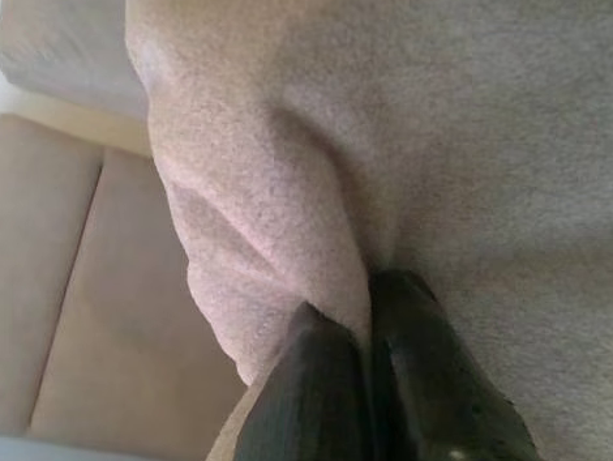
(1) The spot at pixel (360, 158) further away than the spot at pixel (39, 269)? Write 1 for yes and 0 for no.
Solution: 0
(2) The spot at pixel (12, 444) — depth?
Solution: 34.3 inches
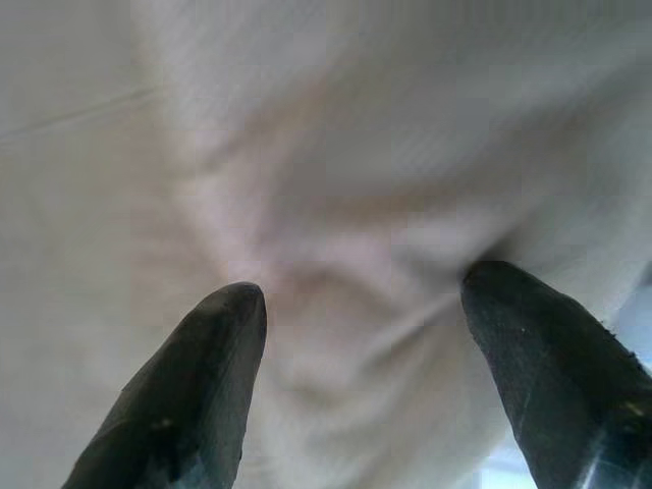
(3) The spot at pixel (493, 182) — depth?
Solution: 3.4 inches
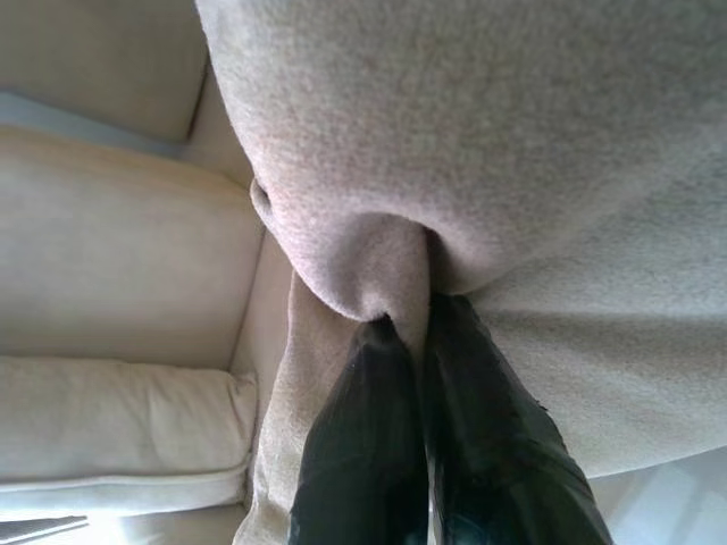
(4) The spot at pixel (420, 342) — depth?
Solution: 2.8 inches
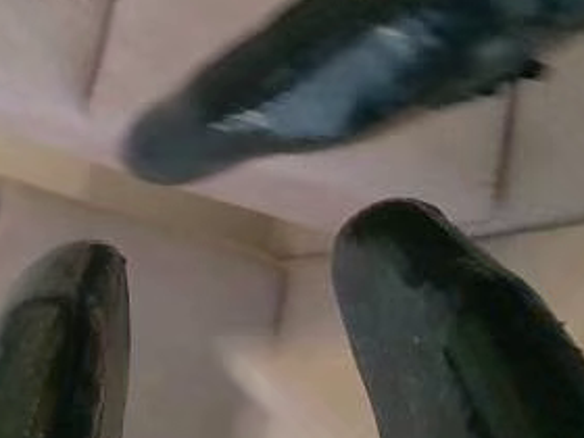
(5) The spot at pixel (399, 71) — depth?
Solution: 4.3 inches
